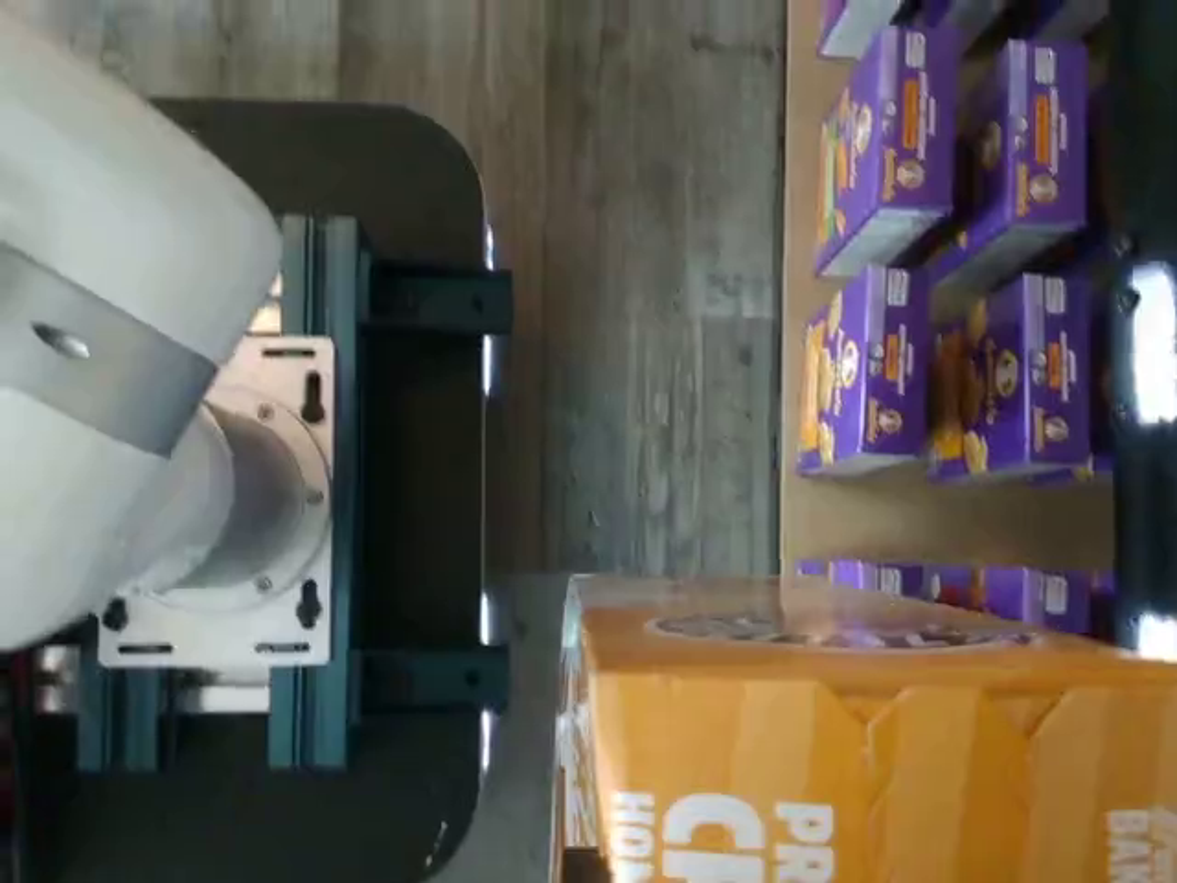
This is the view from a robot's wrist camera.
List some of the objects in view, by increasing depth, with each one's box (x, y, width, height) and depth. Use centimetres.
- purple box: [829, 559, 96, 41], 78.6 cm
- purple box: [984, 567, 108, 68], 78.7 cm
- purple box: [798, 267, 133, 208], 80.1 cm
- purple box: [817, 26, 141, 250], 81.5 cm
- purple box: [929, 40, 158, 275], 81.6 cm
- purple box: [931, 274, 160, 206], 82.9 cm
- purple box: [923, 565, 59, 46], 91.7 cm

